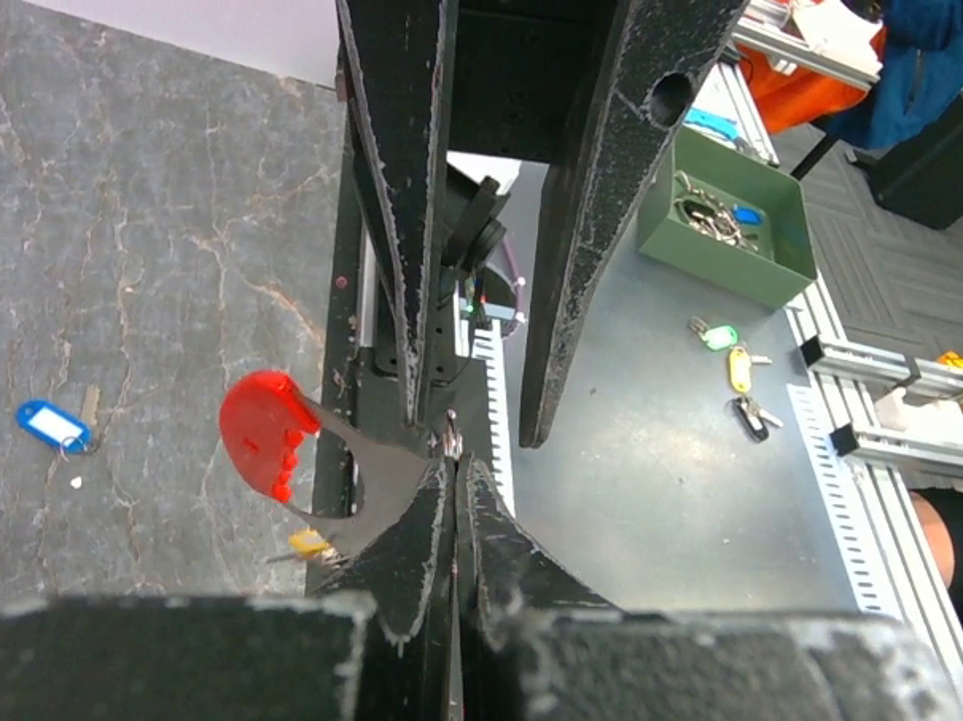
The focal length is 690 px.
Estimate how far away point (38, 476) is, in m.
0.43
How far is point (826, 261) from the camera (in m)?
2.41
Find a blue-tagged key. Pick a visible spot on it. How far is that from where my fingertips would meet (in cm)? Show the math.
Where the fingertips would meet: pixel (456, 469), depth: about 14.9 cm
Blue-tagged key: pixel (43, 417), depth: about 44.5 cm
Forward = object depth - fingertip depth = 44.5 - 14.9 = 29.6 cm
Right of the fingertips: about -27.3 cm
Down from the fingertips: about 0.4 cm
Total distance = sqrt(forward^2 + right^2 + down^2) = sqrt(29.6^2 + (-27.3)^2 + 0.4^2) = 40.3 cm
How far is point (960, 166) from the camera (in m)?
2.65
